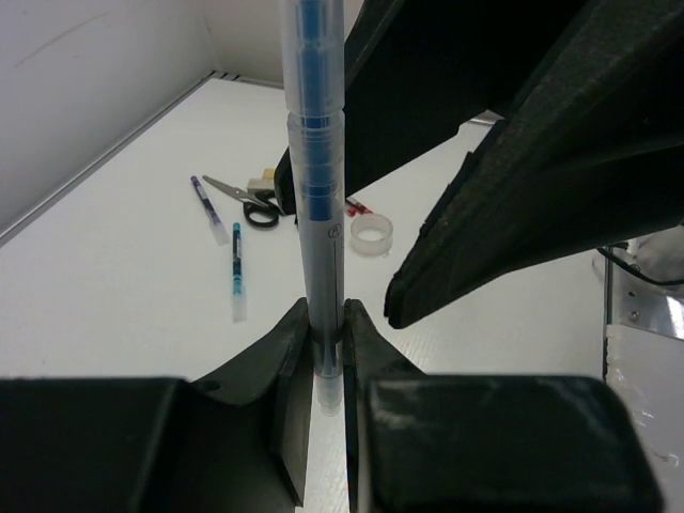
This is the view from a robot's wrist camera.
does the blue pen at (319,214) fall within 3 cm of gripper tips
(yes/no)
No.
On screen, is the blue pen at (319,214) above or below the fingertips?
Above.
